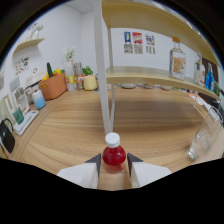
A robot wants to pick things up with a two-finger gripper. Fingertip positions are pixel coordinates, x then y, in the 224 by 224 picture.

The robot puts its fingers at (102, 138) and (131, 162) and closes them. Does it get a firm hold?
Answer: Yes

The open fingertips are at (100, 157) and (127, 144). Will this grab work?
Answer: Yes

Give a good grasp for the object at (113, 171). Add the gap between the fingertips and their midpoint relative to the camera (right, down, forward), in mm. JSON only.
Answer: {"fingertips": [[94, 150], [133, 151]], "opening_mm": 58, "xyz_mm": [3, 57, 119]}

